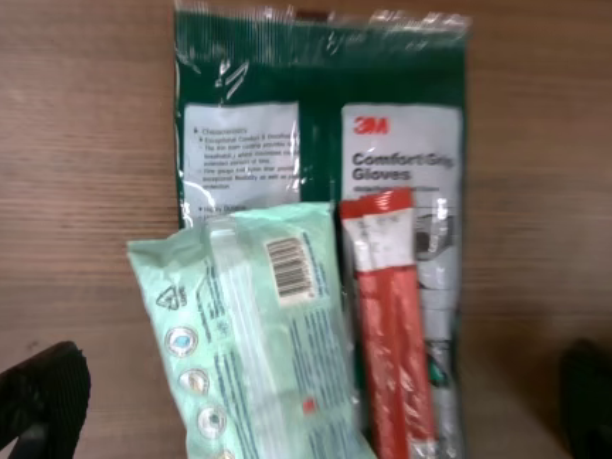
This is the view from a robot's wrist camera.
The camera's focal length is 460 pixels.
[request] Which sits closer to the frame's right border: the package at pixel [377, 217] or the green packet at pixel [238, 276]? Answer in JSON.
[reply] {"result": "the package"}
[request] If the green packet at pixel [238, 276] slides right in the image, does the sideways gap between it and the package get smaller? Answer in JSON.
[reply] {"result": "yes"}
